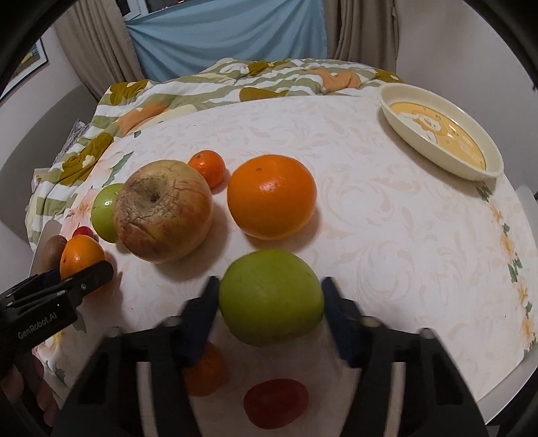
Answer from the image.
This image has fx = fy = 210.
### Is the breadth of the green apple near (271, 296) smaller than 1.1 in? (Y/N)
N

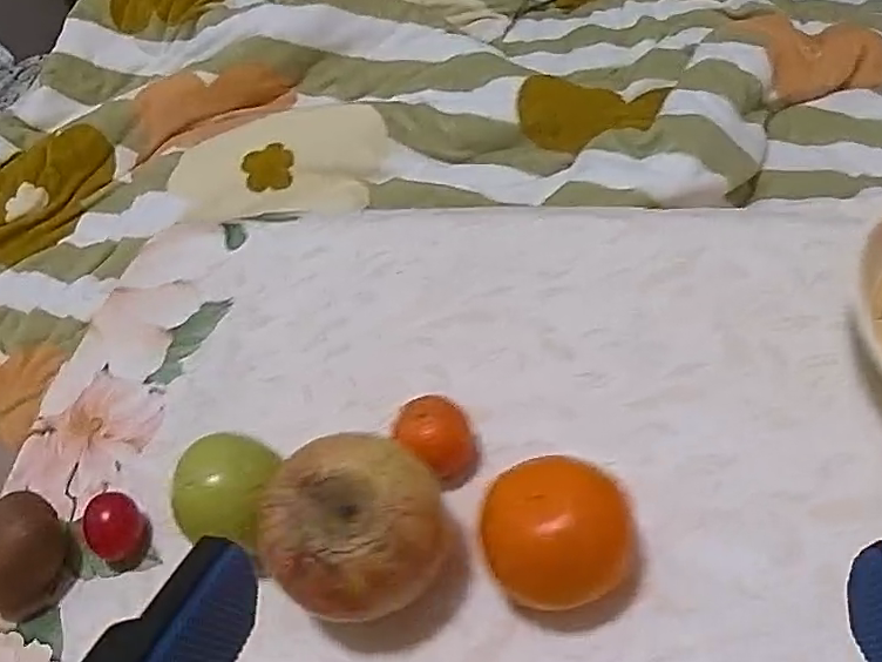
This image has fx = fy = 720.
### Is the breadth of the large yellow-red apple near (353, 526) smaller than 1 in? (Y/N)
N

